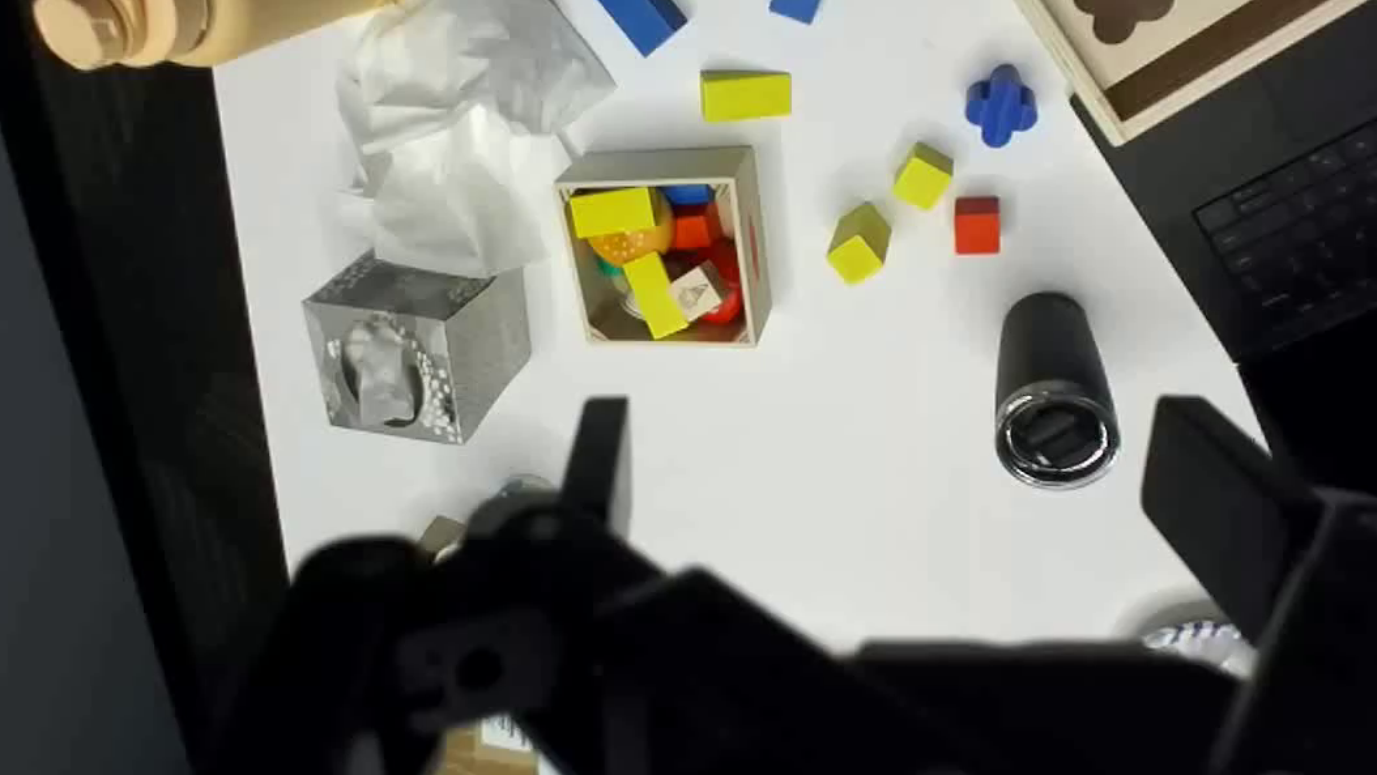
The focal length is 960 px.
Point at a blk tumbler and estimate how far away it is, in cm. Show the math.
Position in the image: (1053, 353)
Opposite edges: (996, 390), (1109, 390)
Apparent size = 1109 - 996 = 113 px
True size ≈ 6.4 cm
Distance from the camera = focal length × true size / apparent size = 960 × 6.4 / 113 = 54.4 cm
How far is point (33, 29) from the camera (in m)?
1.621
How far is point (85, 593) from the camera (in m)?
2.094
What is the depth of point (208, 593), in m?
2.363
